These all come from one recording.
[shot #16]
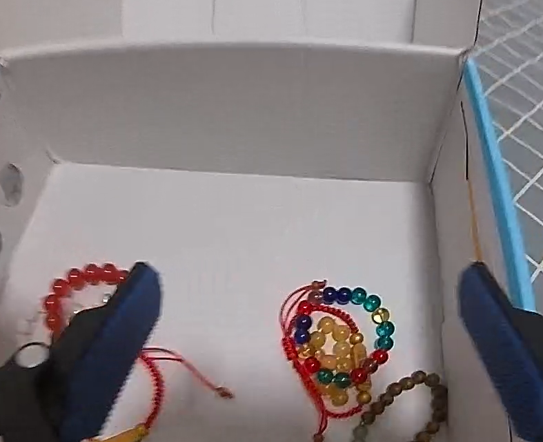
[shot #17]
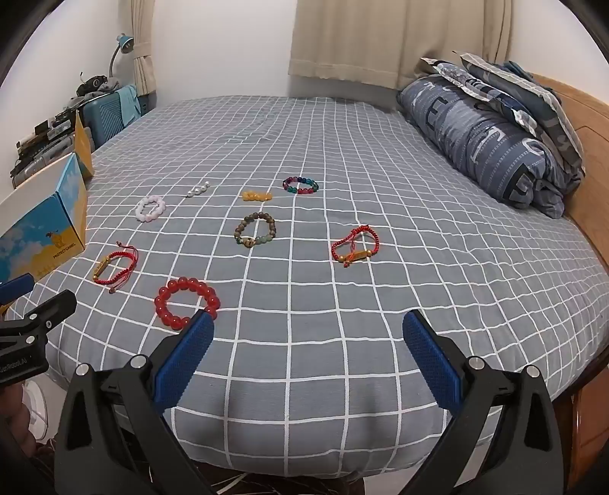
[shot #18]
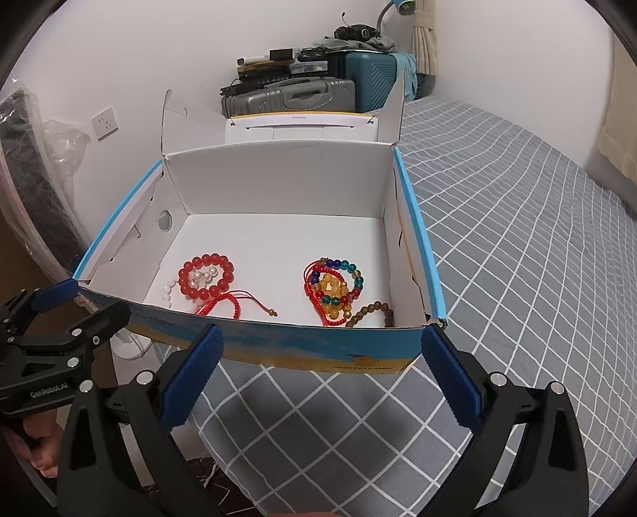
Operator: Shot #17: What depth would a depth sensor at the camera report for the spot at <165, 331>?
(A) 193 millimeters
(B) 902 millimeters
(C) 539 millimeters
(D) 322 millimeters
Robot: (A) 193 millimeters
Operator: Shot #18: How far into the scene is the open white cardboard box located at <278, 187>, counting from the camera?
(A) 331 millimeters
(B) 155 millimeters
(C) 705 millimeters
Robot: (A) 331 millimeters
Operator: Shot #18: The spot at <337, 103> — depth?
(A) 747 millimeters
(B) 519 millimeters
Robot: (A) 747 millimeters
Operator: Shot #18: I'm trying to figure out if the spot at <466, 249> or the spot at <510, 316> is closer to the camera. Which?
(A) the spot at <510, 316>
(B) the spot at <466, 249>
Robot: (A) the spot at <510, 316>
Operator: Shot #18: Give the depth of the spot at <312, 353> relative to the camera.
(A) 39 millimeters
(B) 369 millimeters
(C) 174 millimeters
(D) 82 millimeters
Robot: (C) 174 millimeters
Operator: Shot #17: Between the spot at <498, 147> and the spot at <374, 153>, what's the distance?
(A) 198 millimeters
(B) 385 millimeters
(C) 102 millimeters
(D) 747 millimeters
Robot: (B) 385 millimeters
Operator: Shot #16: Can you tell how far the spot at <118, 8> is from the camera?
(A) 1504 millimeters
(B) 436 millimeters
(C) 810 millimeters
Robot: (B) 436 millimeters
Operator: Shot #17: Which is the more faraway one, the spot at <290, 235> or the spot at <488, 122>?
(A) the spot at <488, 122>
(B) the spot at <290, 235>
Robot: (A) the spot at <488, 122>
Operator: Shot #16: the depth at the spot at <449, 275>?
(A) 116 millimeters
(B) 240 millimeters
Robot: (B) 240 millimeters
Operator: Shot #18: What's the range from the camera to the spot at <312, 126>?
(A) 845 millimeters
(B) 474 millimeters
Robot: (B) 474 millimeters
